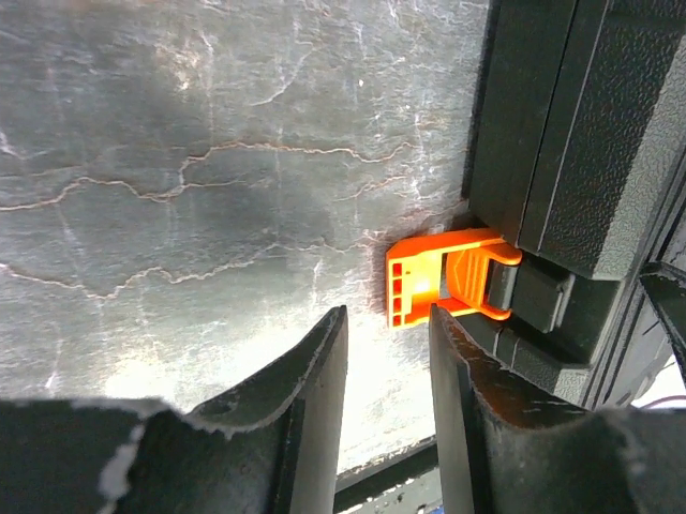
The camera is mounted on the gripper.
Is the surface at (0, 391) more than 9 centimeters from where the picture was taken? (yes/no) yes
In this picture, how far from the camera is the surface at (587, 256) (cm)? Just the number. 13.5
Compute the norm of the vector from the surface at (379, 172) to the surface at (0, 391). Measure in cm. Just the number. 11.5
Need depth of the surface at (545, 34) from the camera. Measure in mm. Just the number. 125
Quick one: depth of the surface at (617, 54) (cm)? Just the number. 10.9
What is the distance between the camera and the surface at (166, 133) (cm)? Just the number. 11.0
